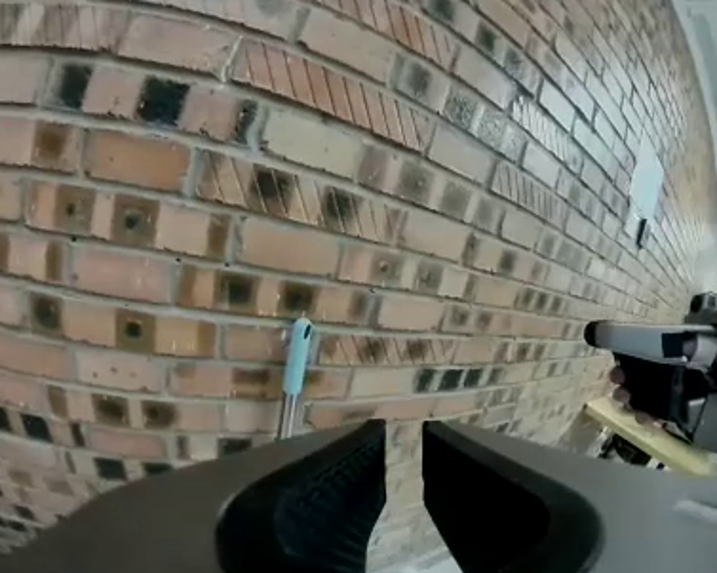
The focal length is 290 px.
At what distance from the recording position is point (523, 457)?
59 millimetres

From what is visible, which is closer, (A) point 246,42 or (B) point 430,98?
(A) point 246,42

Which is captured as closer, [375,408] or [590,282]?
[375,408]

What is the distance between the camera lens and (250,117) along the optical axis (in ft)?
0.89

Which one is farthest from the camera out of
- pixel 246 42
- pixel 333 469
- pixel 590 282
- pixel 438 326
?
pixel 590 282

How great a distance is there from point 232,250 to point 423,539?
102.4 centimetres

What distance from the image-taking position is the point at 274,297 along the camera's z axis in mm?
343

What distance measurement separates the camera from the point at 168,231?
0.28m

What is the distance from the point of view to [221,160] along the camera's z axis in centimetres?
27.6

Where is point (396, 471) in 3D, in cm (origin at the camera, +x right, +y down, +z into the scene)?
(7.2, 39.5, 54.5)

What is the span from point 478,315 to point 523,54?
45.8 centimetres

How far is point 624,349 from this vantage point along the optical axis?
0.17 meters

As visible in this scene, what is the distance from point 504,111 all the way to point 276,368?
0.51 metres

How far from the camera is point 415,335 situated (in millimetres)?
440

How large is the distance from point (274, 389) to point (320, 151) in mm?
310

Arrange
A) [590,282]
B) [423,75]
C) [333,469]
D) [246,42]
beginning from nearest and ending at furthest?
[333,469] < [246,42] < [423,75] < [590,282]

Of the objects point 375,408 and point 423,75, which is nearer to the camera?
point 423,75

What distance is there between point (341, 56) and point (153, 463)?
594 millimetres

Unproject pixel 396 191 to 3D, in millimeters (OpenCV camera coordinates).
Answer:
(47, -122, 353)

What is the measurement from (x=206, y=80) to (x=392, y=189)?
0.24 m

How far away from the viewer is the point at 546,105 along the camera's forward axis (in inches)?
15.33

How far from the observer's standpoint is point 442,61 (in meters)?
0.31

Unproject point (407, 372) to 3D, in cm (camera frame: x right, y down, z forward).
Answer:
(8.0, 14.3, 45.9)
